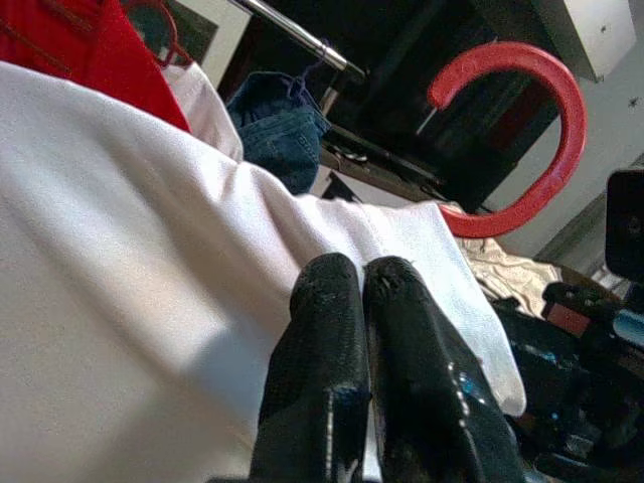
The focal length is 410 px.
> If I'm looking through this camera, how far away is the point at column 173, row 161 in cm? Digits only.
10.6
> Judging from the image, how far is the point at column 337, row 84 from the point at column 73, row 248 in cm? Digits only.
60.4
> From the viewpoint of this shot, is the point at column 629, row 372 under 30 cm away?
Yes
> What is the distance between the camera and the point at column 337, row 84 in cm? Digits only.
65.0
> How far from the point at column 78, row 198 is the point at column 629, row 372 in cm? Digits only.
18.3
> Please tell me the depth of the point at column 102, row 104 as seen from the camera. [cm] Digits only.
10.5
